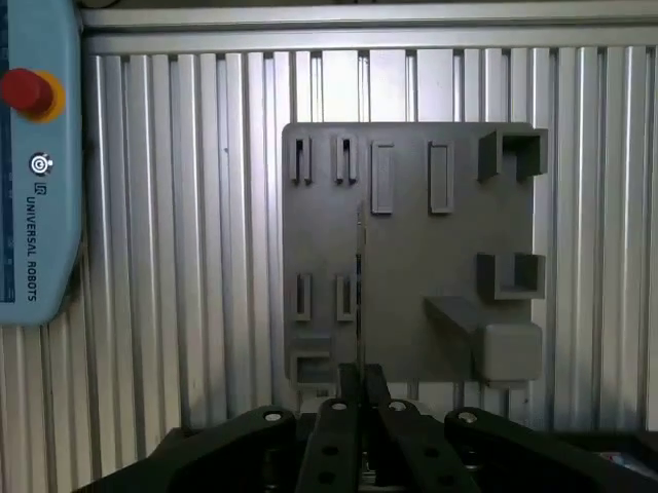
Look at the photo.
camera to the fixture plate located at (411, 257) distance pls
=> From the lens, the fixture plate located at (411, 257) is about 33.4cm away.
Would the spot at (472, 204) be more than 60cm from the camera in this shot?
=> no
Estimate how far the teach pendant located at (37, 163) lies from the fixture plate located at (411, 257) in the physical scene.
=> The teach pendant located at (37, 163) lies at a distance from the fixture plate located at (411, 257) of about 29.7cm.
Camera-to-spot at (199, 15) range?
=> Seen from the camera, the spot at (199, 15) lies at a depth of 33.4cm.
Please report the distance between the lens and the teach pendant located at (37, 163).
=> The teach pendant located at (37, 163) sits 29.9cm from the camera.
